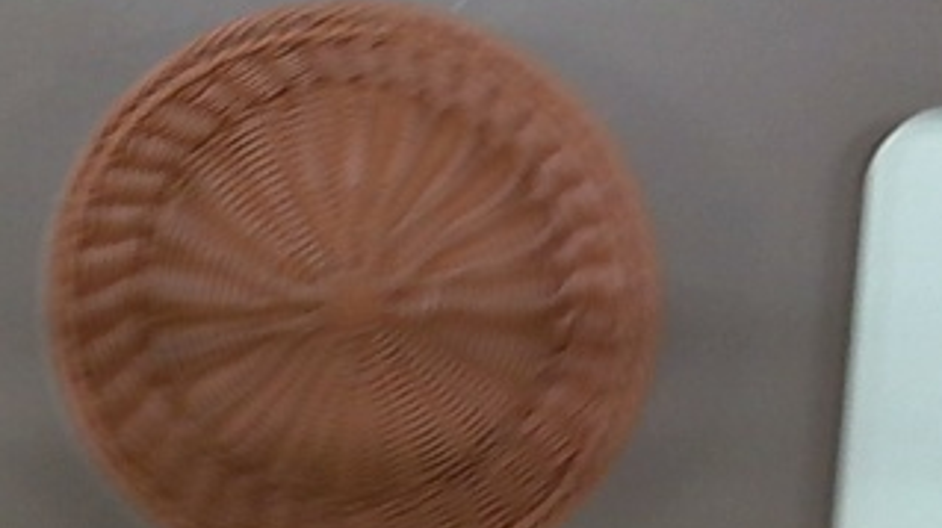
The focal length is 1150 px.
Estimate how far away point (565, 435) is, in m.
0.575
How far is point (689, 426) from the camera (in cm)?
61.4
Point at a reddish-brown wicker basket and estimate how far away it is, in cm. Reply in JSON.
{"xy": [349, 299], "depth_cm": 59.4}
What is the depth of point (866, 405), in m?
0.608
